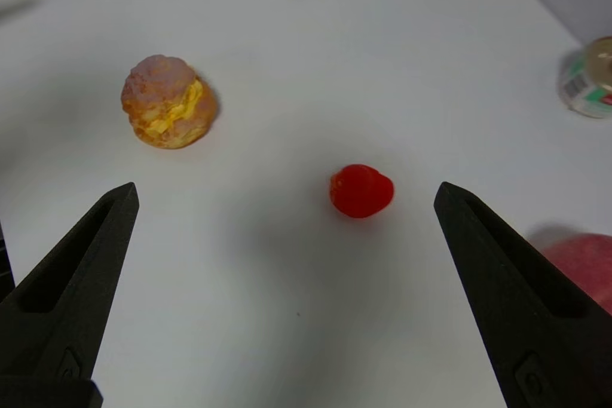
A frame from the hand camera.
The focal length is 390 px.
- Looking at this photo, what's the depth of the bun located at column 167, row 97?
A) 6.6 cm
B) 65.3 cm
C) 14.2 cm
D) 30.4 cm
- D
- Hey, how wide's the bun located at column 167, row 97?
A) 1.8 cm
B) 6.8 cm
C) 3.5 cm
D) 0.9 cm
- B
